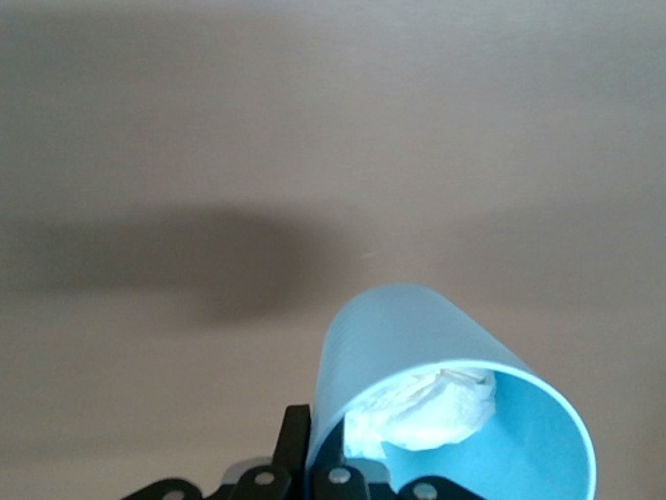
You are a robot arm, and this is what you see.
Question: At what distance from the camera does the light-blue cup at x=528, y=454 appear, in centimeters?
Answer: About 16.5cm

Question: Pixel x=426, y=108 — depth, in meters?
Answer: About 0.273m

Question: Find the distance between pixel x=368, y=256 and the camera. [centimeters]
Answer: About 30.8cm

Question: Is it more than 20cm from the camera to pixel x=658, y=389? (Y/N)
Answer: Y

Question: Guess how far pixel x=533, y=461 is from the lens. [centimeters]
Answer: About 16.2cm

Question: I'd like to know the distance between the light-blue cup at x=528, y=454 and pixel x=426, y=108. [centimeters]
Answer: About 17.8cm

